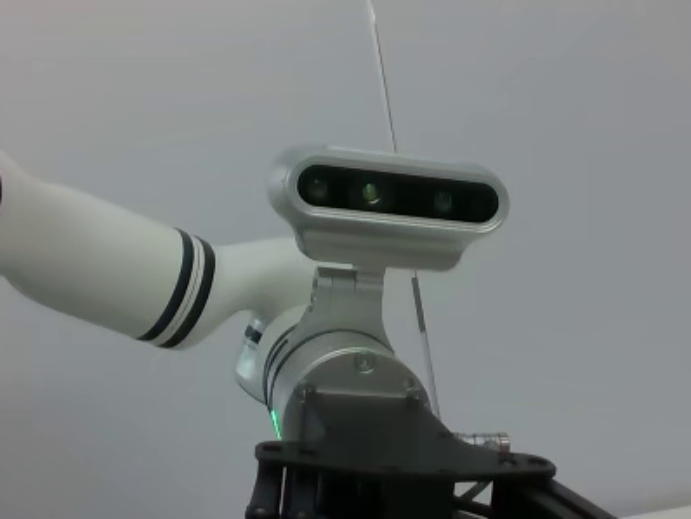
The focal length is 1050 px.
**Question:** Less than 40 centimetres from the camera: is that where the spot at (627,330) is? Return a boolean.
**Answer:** false

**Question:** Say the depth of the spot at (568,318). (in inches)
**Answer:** I'd say 32.1 inches.

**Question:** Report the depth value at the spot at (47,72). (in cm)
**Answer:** 79.5 centimetres, roughly.

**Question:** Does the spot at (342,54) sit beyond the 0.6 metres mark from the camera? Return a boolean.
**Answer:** true

